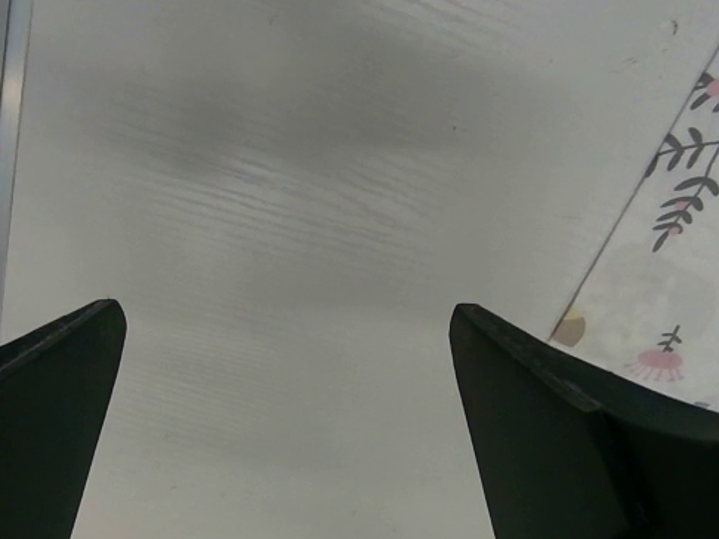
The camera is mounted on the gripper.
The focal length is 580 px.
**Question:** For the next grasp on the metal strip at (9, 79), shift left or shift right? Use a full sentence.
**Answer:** Relative to the gripper, the metal strip at (9, 79) is on the left.

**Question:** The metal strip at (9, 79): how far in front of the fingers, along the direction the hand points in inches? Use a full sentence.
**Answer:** The approach depth from the fingertips to the metal strip at (9, 79) is about 3.3 inches.

